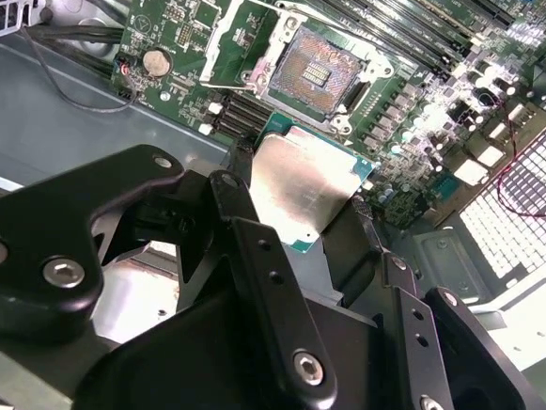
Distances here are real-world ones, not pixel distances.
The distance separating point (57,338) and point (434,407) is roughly 0.07 m.
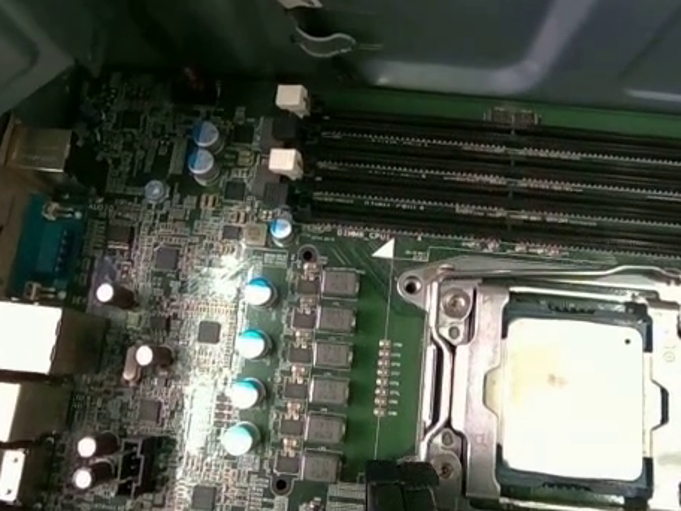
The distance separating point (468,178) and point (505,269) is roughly 0.03 m.
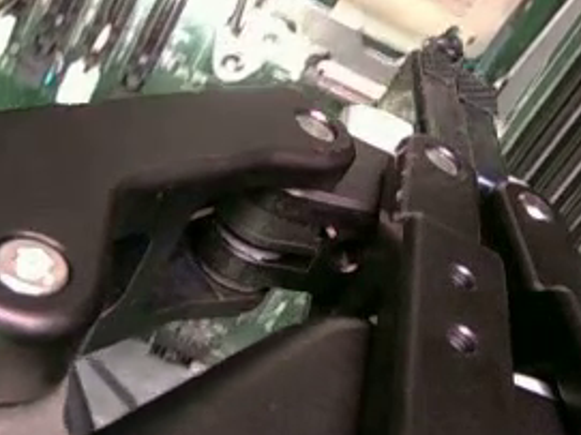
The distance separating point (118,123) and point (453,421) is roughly 0.05 m.
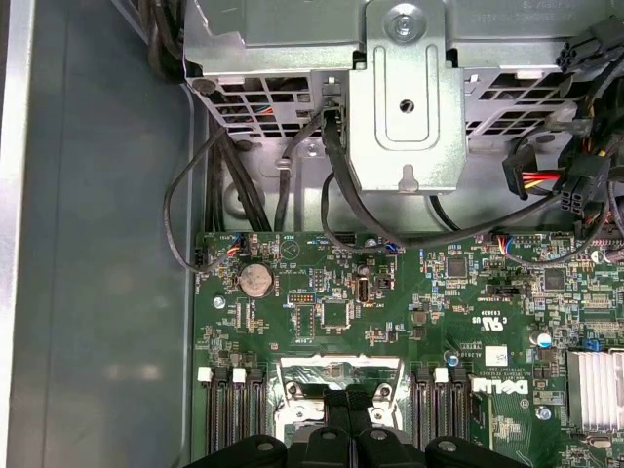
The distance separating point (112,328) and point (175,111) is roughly 0.13 m.
